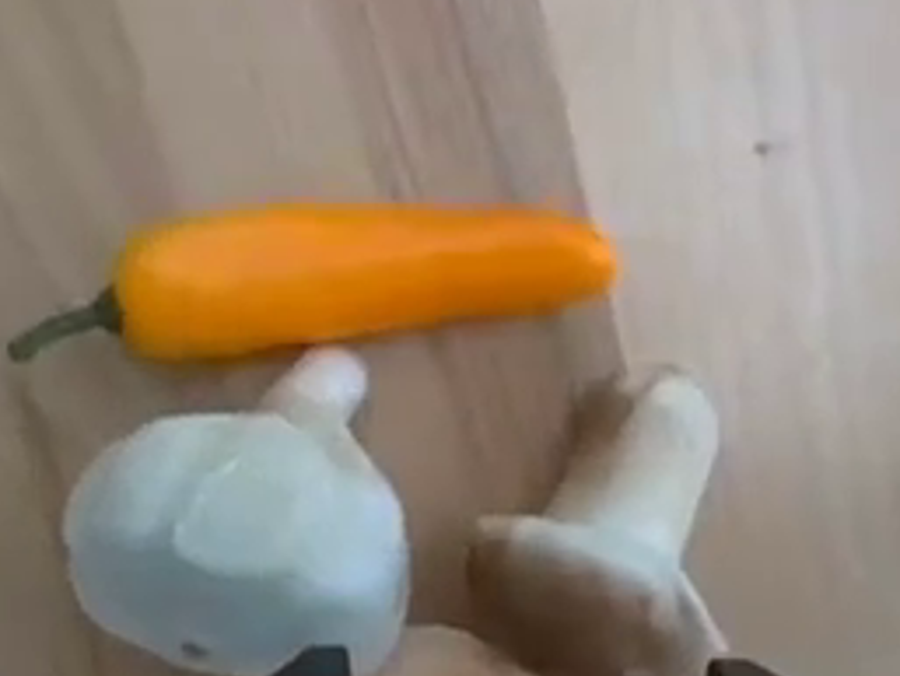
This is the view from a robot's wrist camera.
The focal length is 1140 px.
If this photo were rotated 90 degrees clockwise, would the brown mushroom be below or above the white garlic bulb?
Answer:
Below
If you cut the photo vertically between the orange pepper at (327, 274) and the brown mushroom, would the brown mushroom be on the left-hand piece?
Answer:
No
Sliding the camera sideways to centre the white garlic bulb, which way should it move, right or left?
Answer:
Left
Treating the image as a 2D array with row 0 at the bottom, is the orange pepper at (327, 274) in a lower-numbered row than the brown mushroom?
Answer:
No
